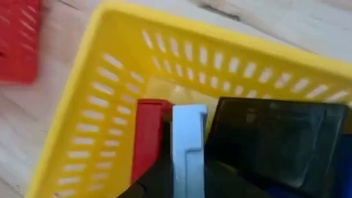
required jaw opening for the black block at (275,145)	3.5 cm
